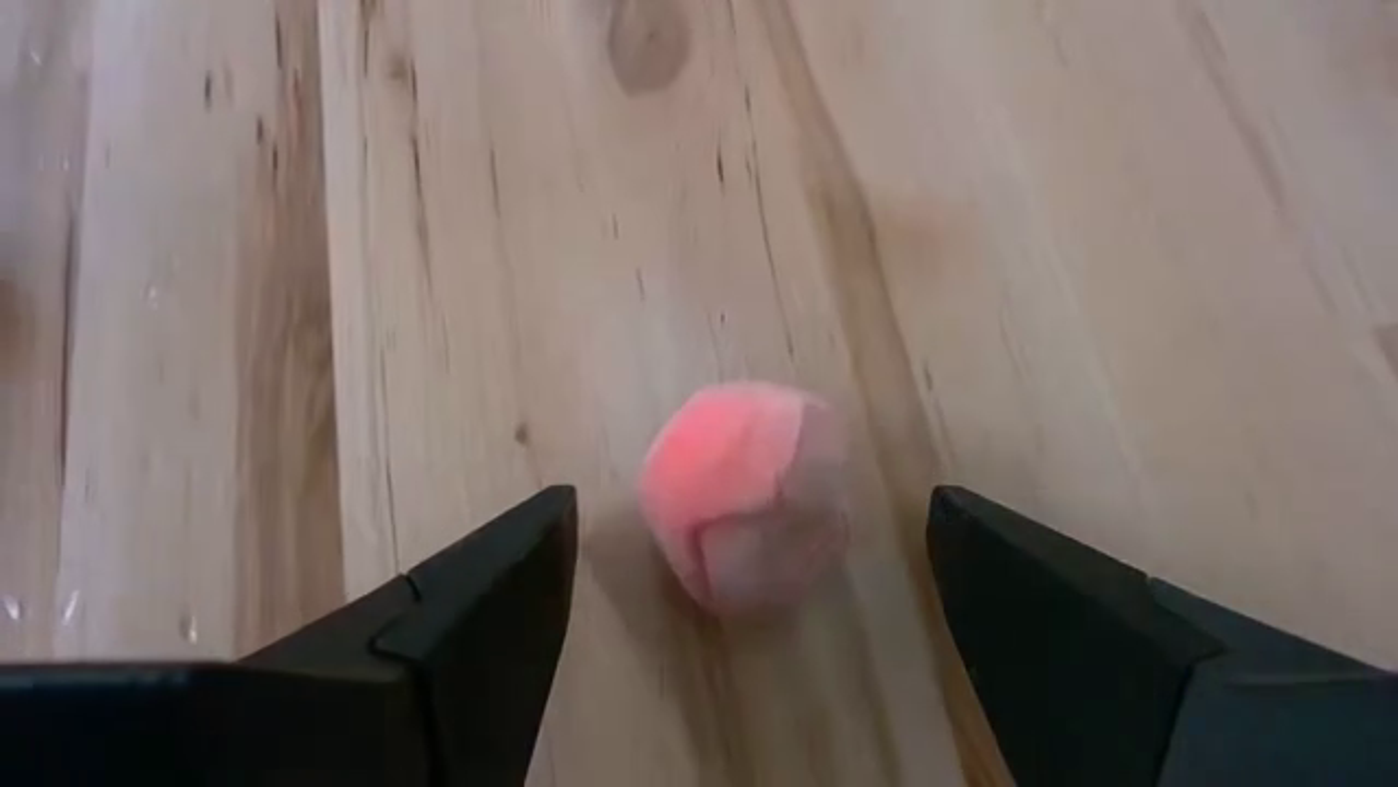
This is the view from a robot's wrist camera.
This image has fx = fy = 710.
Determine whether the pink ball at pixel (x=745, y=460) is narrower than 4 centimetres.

Yes.

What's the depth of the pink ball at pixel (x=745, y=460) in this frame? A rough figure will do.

9 centimetres.

